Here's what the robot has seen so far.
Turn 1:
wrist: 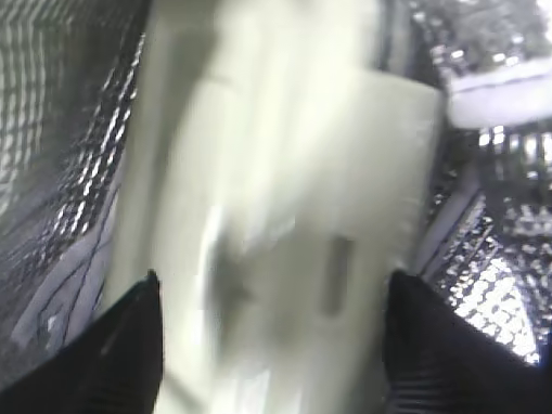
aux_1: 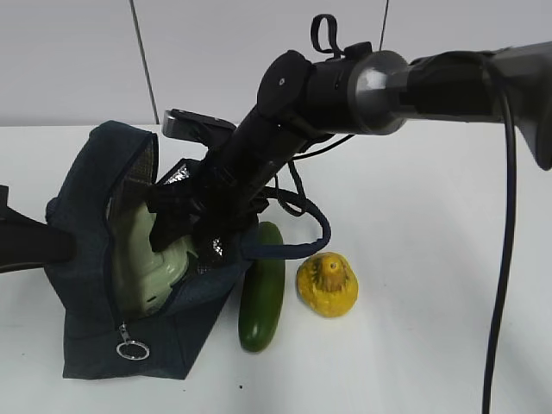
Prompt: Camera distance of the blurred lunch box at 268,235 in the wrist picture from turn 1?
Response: Maybe 116 mm.

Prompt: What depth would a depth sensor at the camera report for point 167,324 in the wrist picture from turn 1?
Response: 126 mm, roughly.

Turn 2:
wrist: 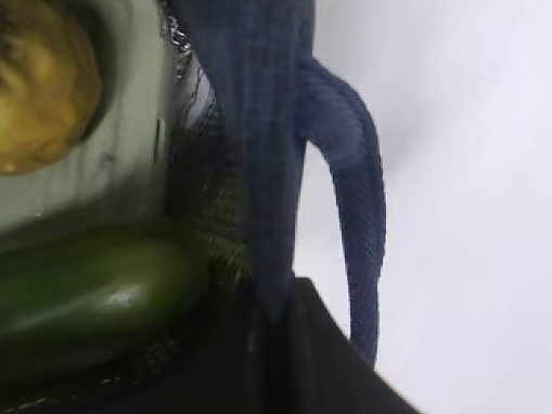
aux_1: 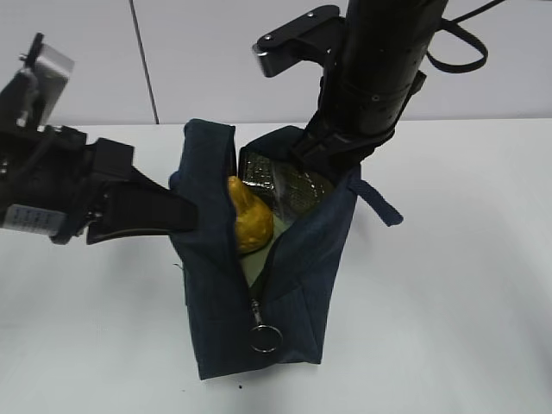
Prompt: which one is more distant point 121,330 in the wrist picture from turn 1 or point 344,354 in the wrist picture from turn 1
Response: Point 344,354 in the wrist picture from turn 1 is further.

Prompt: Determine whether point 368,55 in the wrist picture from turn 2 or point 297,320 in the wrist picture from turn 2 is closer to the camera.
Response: I'd say point 297,320 in the wrist picture from turn 2.

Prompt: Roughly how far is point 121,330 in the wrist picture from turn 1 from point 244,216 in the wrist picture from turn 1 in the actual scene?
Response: Close to 37 mm.

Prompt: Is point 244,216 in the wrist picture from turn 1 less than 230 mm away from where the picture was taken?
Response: Yes

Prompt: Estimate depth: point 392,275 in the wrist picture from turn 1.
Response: Close to 121 mm.

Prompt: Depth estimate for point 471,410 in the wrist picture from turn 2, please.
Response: Around 328 mm.

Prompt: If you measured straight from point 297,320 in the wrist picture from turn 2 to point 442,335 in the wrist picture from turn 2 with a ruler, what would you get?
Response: roughly 250 mm

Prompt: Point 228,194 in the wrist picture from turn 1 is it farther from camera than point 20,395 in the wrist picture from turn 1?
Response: Yes

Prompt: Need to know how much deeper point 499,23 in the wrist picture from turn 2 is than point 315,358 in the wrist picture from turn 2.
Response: Approximately 218 mm.

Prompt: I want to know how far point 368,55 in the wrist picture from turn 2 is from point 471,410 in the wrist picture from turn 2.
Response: Roughly 222 mm in a straight line.

